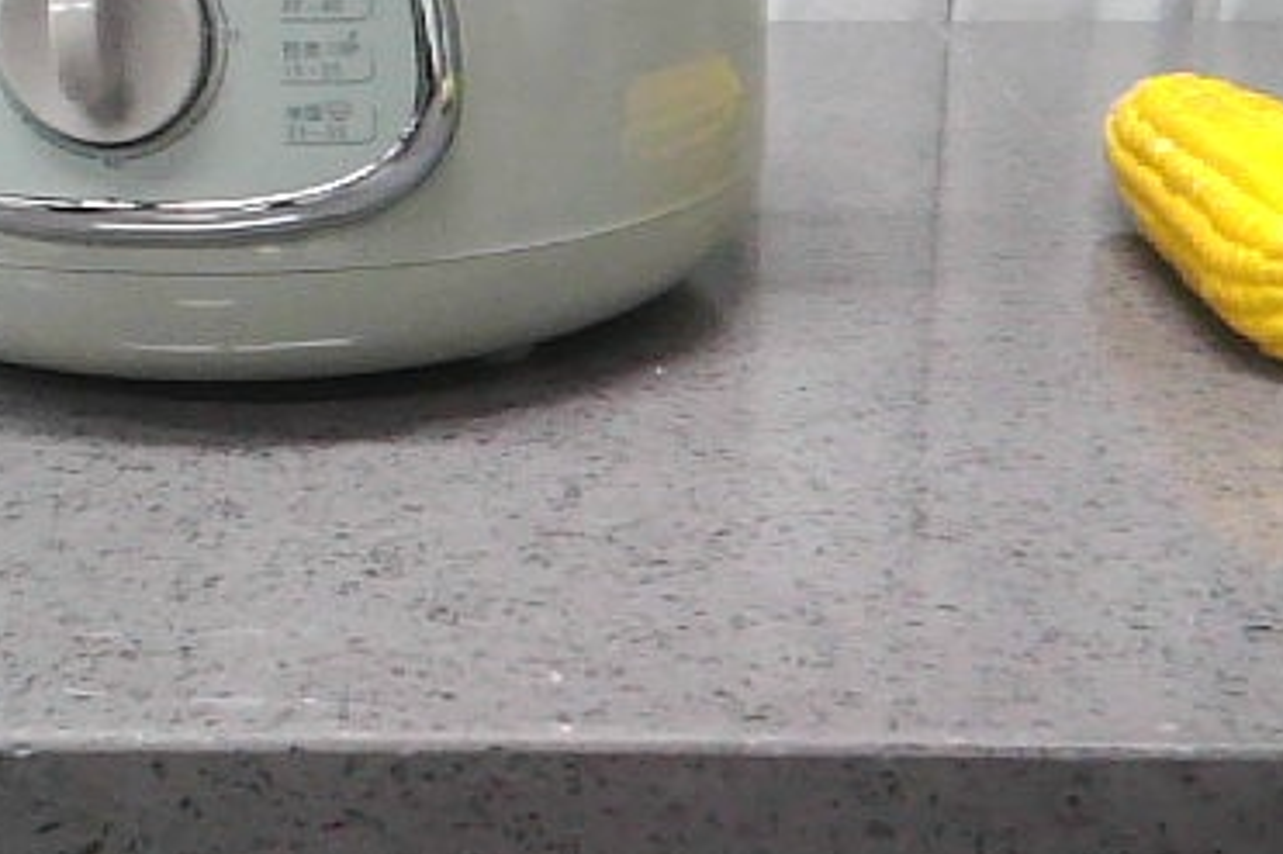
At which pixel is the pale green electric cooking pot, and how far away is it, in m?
(84, 60), 0.297 m
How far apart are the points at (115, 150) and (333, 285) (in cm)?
4.8
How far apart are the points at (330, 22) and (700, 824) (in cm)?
16.0
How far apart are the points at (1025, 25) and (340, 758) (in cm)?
68.9
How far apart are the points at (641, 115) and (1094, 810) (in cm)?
17.7
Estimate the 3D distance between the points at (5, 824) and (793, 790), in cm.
11.9
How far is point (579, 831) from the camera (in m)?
0.257
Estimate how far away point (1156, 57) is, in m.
0.846
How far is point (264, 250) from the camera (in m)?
0.331
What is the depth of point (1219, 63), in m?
0.851
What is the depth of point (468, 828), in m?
0.257
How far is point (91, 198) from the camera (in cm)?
31.8
